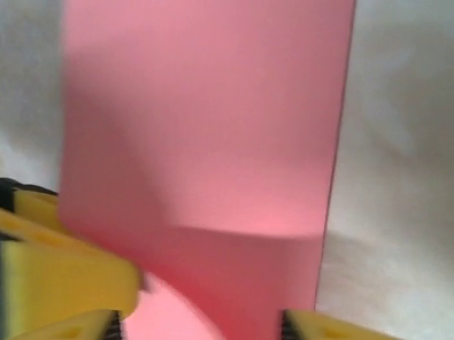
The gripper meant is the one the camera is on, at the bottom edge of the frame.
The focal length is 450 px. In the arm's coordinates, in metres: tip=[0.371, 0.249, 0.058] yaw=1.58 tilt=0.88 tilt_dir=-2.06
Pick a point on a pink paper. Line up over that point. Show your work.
Pink paper: pixel (207, 29)
Spot straight below the gripper: (328, 276)
Error right in the picture ~ -0.044 m
Error up in the picture ~ 0.075 m
Picture right, in the arm's axes = (cos(yaw), sin(yaw)) = (cos(1.58), sin(1.58)) = (-0.009, 1.000)
Picture up, in the arm's axes = (-sin(yaw), cos(yaw)) = (-1.000, -0.009)
Move = error right * picture right + error up * picture up = -0.044 * (-0.009, 1.000) + 0.075 * (-1.000, -0.009) = (-0.075, -0.045) m
Target = tip + move = (0.371, 0.249) + (-0.075, -0.045) = (0.296, 0.204) m
Length of the move = sqrt((-0.075)**2 + (-0.045)**2) = 0.087 m
Lined up already (within 0.02 m)? 0.087 >= 0.02, so no
